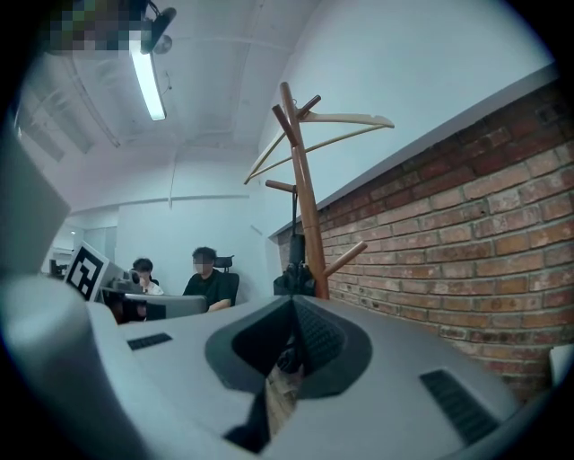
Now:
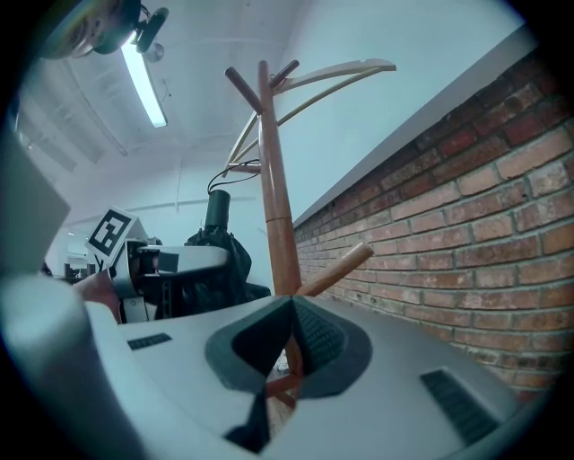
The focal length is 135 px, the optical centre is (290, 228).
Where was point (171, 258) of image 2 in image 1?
moved
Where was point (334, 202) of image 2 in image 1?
[328, 206]
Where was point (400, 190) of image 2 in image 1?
[386, 201]
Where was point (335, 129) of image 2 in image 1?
[337, 146]
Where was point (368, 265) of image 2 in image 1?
[357, 260]
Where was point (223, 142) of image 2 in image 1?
[219, 139]
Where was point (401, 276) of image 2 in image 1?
[384, 269]
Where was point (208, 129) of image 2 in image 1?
[205, 125]
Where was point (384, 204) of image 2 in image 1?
[372, 211]
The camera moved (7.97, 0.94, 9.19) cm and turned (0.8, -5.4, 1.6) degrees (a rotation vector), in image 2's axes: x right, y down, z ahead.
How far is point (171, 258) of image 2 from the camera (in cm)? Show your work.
Same point in image 1: it moved, so can't triangulate
Depth ≈ 11.5 cm
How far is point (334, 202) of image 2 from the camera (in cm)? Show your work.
Same point in image 1: (328, 206)
Lens distortion: small
With the camera's turn undone = (328, 206) rotated by (-0.8, 5.4, -1.6) degrees = (341, 206)
Shift in x = 341 − 334 = 7 px, too small to triangulate
Depth ≈ 76.0 cm
